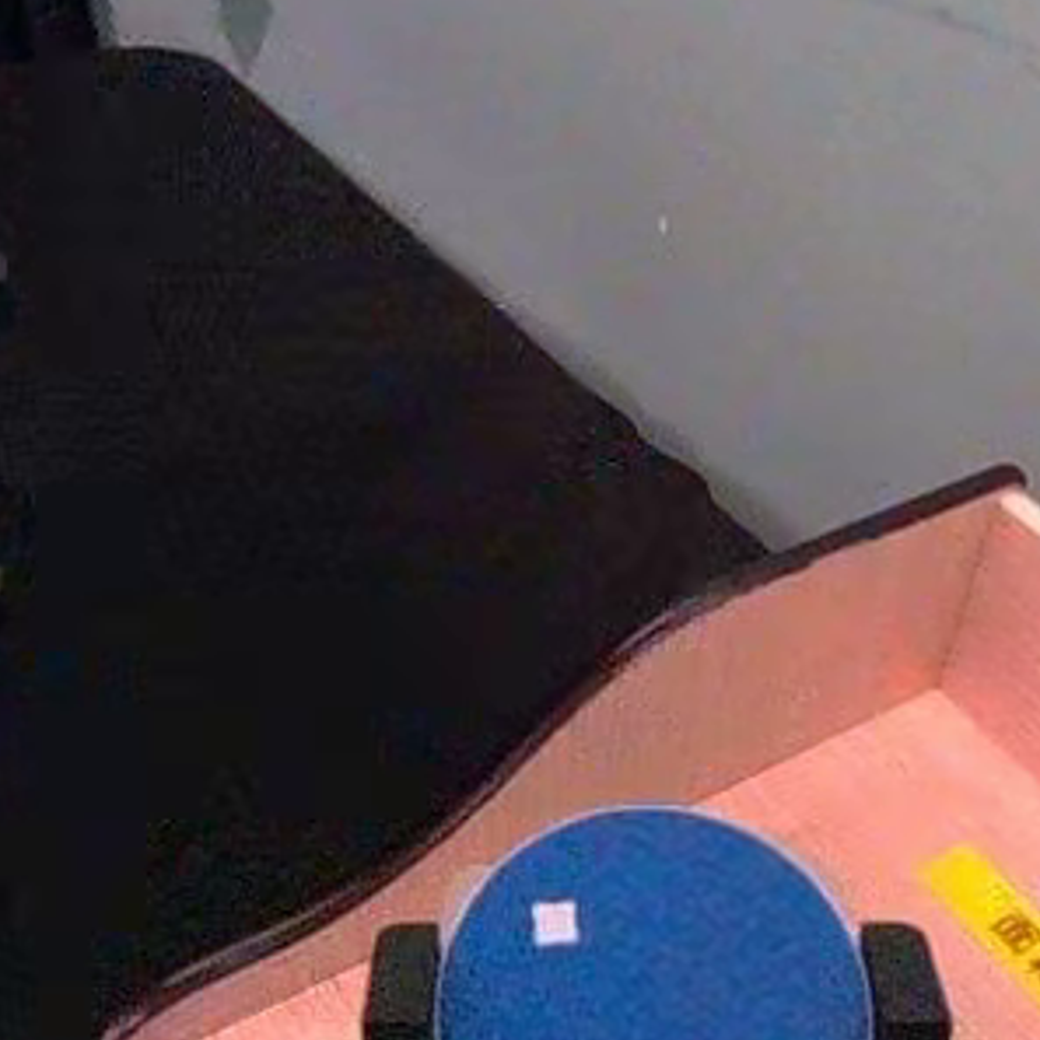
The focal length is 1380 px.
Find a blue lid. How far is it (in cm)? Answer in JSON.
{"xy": [653, 985], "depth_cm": 14.8}
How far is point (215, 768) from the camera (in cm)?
37.4
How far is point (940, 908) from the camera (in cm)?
25.3
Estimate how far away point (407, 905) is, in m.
0.23
